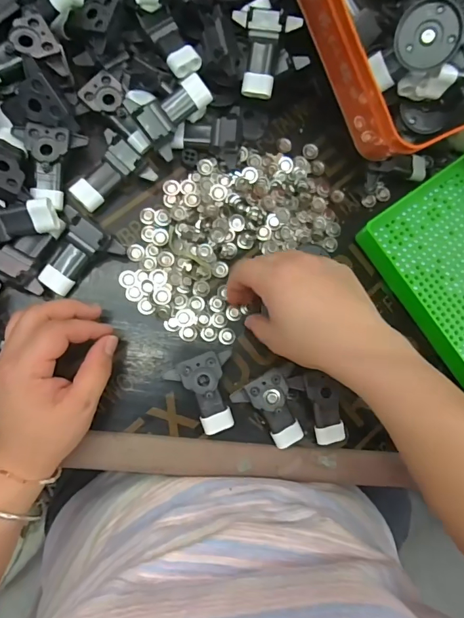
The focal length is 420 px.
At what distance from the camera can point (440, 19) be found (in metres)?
0.279

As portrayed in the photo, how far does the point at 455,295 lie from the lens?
38.4 cm

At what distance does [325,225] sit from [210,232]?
4.30 inches

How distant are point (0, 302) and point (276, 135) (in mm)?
285

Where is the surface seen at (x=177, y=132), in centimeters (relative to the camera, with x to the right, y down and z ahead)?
(-4.7, -15.3, 36.9)

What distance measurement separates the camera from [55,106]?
13.44 inches

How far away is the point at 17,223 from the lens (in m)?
0.338

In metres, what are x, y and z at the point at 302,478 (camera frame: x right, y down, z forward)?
(0.060, 0.144, 0.347)

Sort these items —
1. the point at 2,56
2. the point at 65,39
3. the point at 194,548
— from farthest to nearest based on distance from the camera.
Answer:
the point at 65,39 > the point at 2,56 > the point at 194,548

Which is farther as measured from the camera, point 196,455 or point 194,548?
point 196,455

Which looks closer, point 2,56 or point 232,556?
point 232,556

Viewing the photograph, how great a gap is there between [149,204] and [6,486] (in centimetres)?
24.4

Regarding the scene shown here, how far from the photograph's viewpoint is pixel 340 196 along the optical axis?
0.397m

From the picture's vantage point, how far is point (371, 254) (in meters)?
0.382

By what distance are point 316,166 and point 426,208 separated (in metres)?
0.111

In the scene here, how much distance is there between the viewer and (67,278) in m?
0.347

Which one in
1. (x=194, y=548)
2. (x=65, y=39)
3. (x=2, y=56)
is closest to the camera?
(x=194, y=548)

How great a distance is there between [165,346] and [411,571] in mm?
420

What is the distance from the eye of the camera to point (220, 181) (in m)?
0.379

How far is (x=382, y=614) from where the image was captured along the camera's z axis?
0.225 meters

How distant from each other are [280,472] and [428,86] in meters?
0.318

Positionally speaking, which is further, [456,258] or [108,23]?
[456,258]

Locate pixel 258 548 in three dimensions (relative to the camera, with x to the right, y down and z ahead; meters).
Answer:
(0.018, 0.166, 0.282)
